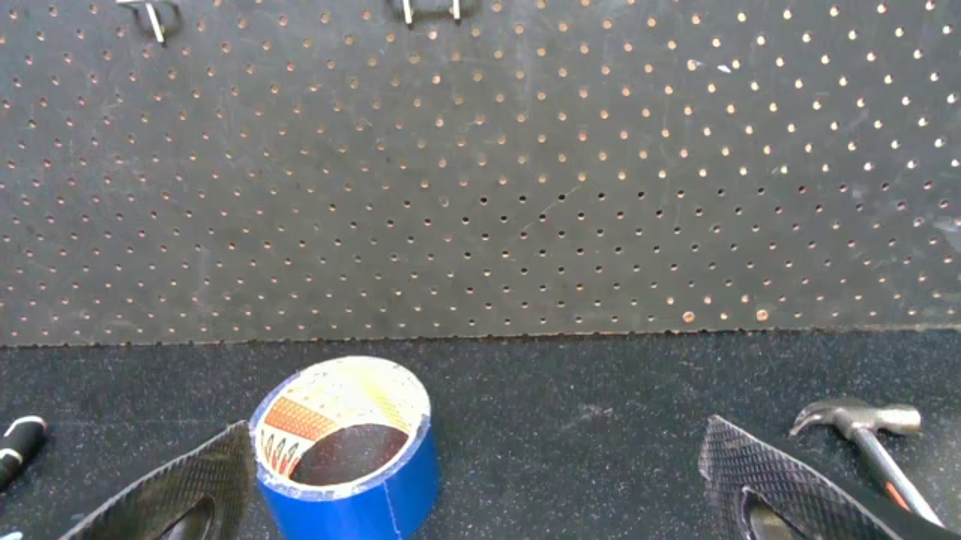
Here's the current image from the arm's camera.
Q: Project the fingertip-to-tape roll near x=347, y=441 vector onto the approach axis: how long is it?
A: 13.6 cm
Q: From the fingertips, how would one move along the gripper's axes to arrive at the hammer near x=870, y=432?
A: right: 20.7 cm, then down: 12.4 cm, then forward: 12.0 cm
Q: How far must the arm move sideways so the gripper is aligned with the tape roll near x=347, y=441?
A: left: 8.1 cm
